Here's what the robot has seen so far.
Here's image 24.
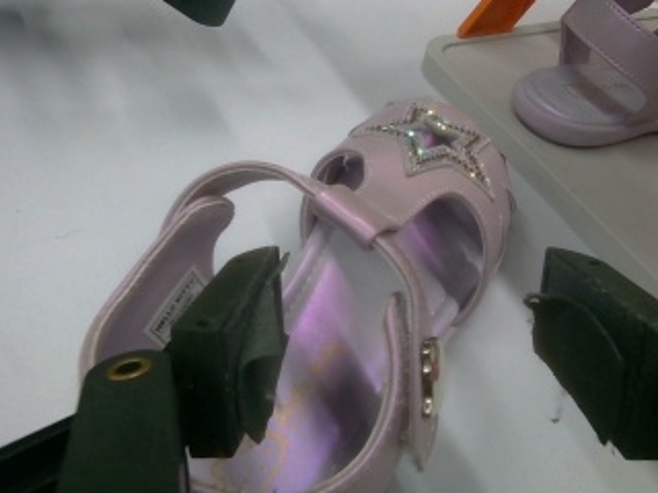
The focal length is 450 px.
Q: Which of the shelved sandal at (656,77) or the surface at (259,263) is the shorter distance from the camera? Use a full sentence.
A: Of the shelved sandal at (656,77) and the surface at (259,263), the camera is closer to the surface at (259,263).
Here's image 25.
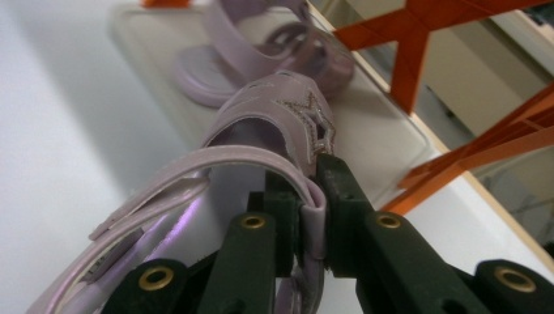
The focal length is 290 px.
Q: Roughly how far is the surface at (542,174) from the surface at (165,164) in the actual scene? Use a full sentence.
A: In the real scene, the surface at (542,174) and the surface at (165,164) are separated by 2.091 m, point to point.
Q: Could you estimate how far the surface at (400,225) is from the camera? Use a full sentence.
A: The distance from the camera to the surface at (400,225) is 0.069 m.
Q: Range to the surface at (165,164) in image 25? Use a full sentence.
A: In camera coordinates, the surface at (165,164) in image 25 has a depth of 0.175 m.
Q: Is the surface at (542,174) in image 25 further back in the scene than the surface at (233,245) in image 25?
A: yep
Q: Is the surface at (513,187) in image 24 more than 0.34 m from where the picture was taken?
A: nope
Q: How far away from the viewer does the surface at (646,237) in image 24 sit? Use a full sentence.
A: The distance from the camera to the surface at (646,237) in image 24 is 0.175 m.
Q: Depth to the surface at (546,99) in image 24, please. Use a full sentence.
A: In camera coordinates, the surface at (546,99) in image 24 has a depth of 0.207 m.
